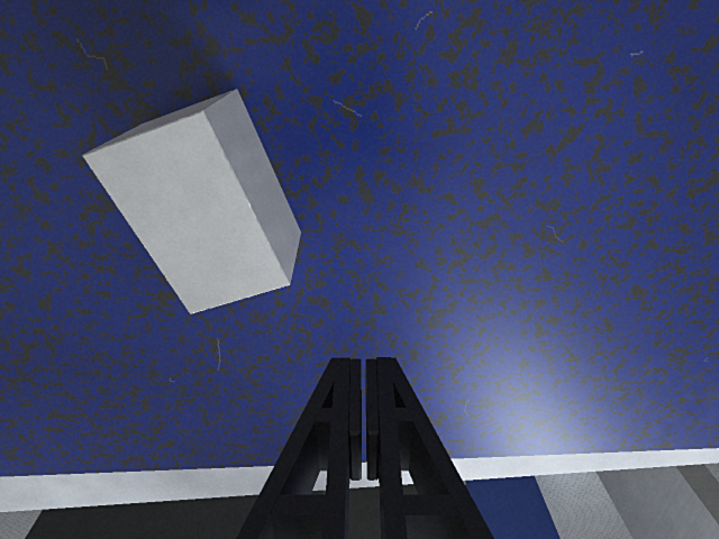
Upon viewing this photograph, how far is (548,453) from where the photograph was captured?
0.777ft

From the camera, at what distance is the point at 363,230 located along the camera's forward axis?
0.525ft

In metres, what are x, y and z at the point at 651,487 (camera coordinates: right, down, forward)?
(0.774, 0.580, 1.098)

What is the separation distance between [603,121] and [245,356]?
0.564ft

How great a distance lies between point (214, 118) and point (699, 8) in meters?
0.147

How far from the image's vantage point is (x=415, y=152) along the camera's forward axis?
0.475 feet

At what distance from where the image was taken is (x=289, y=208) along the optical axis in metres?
0.153

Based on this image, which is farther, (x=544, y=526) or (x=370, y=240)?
(x=544, y=526)

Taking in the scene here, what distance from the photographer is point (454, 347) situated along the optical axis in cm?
19.3

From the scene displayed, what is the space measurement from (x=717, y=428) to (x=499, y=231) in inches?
7.45

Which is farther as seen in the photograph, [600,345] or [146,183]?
[600,345]

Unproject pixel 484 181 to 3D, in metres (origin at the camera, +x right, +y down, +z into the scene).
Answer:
(0.046, -0.032, 0.151)

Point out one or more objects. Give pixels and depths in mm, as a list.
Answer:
- block [203,201]: 113 mm

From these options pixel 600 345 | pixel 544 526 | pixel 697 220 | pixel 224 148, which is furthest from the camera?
pixel 544 526

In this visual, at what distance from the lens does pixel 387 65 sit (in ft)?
0.428

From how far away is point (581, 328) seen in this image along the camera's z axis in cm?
18.9

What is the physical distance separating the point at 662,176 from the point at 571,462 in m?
0.173

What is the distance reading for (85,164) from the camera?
144mm
